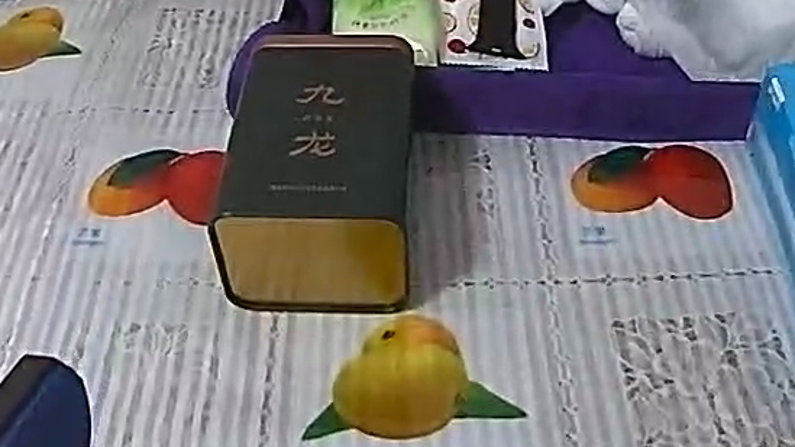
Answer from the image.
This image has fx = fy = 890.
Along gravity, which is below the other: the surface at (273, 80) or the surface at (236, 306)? It's the surface at (236, 306).
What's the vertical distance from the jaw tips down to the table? I'd estimate 8.0 inches.
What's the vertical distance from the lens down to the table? It's 12.4 inches up.
